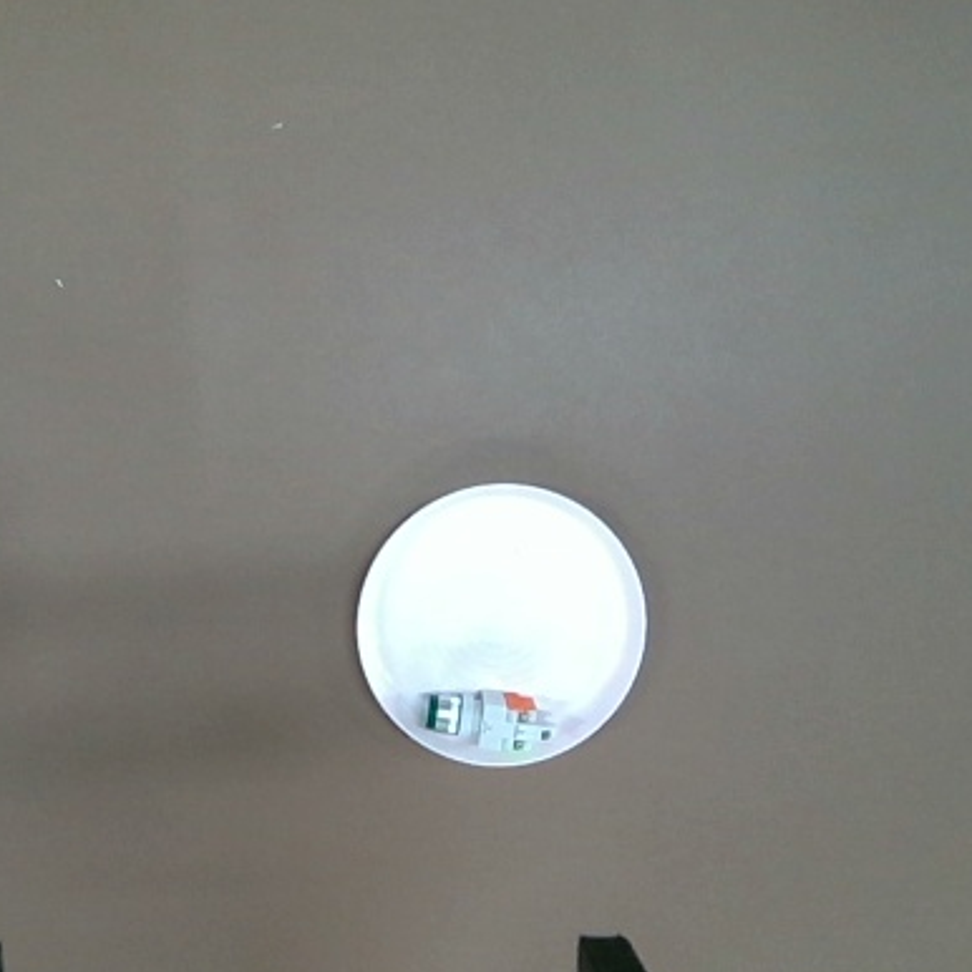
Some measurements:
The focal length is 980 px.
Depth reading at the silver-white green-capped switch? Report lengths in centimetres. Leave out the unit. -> 61.7
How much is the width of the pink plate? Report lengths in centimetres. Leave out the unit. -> 18.6
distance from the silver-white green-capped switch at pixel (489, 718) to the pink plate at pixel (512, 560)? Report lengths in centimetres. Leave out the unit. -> 10.2
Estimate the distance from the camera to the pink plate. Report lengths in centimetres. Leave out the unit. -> 62.6
